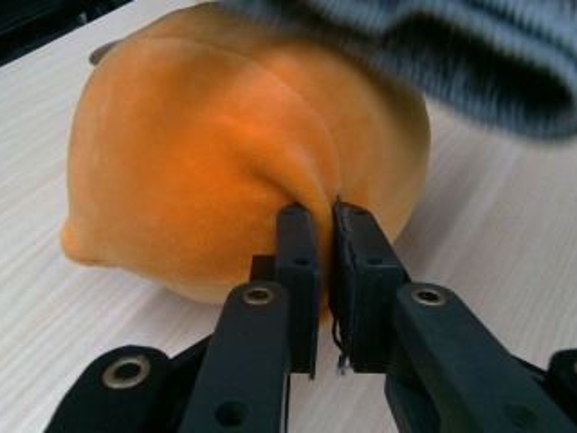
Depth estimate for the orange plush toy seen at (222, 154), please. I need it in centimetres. About 9.1 cm.
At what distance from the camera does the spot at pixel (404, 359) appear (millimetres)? It's roughly 70 mm from the lens.
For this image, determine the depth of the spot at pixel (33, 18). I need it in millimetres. Roughly 1077 mm.
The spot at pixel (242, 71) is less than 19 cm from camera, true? yes
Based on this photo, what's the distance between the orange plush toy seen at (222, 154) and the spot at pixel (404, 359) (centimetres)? My estimate is 5.8 cm.
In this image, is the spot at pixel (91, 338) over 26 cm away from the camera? no
